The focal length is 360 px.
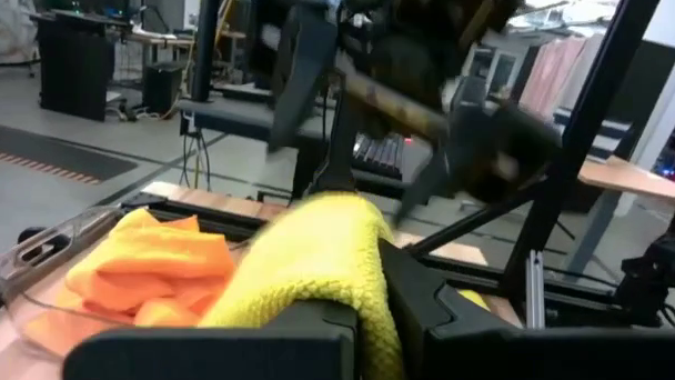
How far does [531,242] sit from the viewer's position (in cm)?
62.2

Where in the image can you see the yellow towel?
(342, 266)

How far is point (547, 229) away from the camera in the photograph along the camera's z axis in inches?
23.89

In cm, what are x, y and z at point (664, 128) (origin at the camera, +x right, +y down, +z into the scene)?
(291.9, -55.0, 320.6)

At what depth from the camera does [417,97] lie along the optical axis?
0.208 m

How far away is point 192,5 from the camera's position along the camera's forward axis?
458.7 cm

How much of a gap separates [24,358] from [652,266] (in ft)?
3.060

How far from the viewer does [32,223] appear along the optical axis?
1.931m

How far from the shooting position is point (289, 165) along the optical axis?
11.556ft

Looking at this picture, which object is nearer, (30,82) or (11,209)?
(11,209)

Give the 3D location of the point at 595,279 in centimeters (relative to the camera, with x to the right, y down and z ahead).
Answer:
(54.5, 18.9, 75.6)

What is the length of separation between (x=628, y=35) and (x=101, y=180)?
291.7 cm

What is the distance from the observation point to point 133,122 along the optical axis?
3781 mm

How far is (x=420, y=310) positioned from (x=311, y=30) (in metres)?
0.164

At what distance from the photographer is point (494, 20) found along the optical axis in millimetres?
185

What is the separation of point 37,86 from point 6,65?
60.7cm

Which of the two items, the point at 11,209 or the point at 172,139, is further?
the point at 172,139

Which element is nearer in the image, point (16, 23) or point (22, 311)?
point (22, 311)
